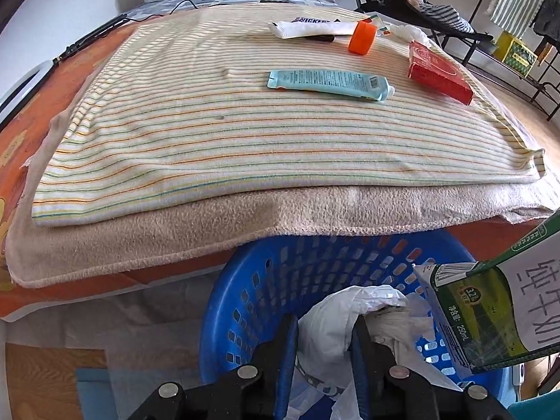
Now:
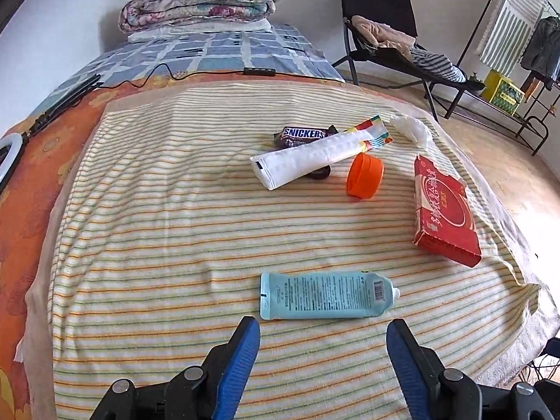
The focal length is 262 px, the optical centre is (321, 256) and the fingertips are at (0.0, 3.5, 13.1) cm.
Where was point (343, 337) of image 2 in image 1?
[342, 108]
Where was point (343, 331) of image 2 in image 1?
[342, 105]
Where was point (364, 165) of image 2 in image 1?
[362, 29]
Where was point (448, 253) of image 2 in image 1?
[440, 86]
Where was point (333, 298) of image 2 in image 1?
[333, 80]
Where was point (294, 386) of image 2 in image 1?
[292, 128]
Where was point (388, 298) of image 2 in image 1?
[382, 87]
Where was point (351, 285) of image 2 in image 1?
[349, 77]
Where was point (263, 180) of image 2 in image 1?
[277, 33]
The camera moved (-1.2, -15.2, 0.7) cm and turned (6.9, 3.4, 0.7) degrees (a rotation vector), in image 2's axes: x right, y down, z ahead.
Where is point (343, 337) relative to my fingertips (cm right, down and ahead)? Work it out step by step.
In image 1: (342, 108)
Lens distortion: too large to triangulate
Estimated depth: about 18.6 cm
Right of the camera: about 1.6 cm
Down from the camera: about 6.0 cm
Offset = (right, down, depth) - fingertips = (1.6, 6.0, 18.6) - (0.0, 3.5, 13.1) = (1.6, 2.5, 5.5) cm
Is that point where the fingertips would close? no
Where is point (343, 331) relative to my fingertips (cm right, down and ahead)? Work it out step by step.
In image 1: (342, 105)
Lens distortion: too large to triangulate
Estimated depth: about 18.8 cm
Right of the camera: about 1.7 cm
Down from the camera: about 5.6 cm
Offset = (right, down, depth) - fingertips = (1.7, 5.6, 18.8) - (0.0, 3.5, 13.1) = (1.7, 2.1, 5.7) cm
Is that point where the fingertips would close? no
